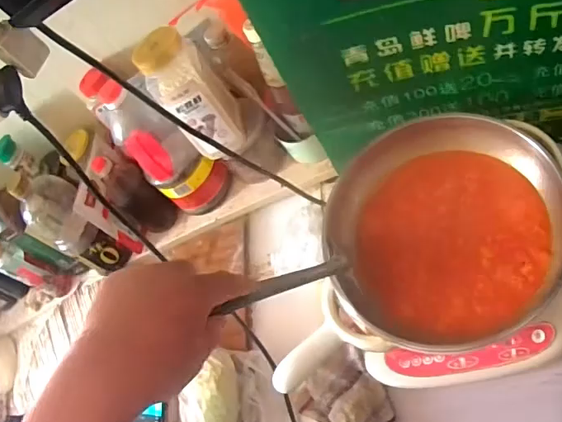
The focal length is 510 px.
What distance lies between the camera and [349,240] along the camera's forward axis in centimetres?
62.7

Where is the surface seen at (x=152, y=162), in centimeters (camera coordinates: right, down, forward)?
(-18.7, -7.0, 71.3)

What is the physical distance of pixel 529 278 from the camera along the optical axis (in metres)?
0.525

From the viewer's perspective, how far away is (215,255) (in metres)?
0.817

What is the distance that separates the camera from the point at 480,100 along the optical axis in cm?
61.9

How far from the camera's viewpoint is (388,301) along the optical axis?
0.583 meters

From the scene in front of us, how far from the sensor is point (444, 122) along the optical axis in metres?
0.611

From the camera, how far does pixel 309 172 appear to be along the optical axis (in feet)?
2.565

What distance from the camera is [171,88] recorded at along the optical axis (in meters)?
0.644

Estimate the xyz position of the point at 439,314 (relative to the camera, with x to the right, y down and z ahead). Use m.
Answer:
(0.179, 0.118, 0.552)

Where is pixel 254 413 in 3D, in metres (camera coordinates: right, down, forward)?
(-0.048, 0.267, 0.653)

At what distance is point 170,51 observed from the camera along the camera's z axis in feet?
1.930
